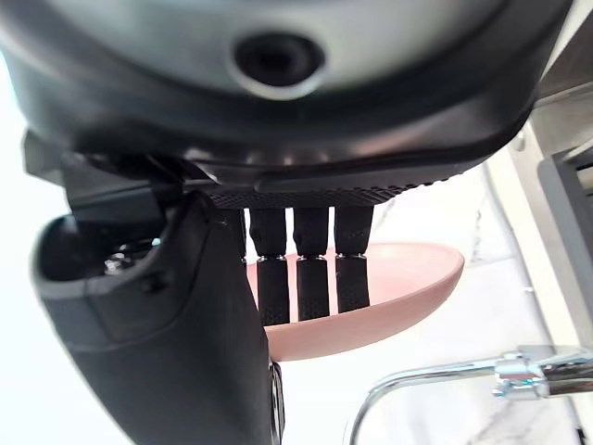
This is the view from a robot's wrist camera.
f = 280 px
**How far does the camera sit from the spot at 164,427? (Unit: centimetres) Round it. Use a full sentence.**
Relative to the camera, the spot at 164,427 sits at a depth of 6 centimetres.

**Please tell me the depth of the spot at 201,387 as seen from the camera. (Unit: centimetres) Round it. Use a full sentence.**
The camera is separated from the spot at 201,387 by 6 centimetres.

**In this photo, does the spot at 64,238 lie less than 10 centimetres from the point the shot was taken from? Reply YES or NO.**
YES

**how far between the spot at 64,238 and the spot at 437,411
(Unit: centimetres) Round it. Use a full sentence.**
The Euclidean distance from the spot at 64,238 to the spot at 437,411 measures 46 centimetres.

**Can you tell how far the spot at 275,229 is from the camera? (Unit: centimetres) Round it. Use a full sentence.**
Looking through the camera, the spot at 275,229 is about 13 centimetres away.

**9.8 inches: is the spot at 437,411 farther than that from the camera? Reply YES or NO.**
YES

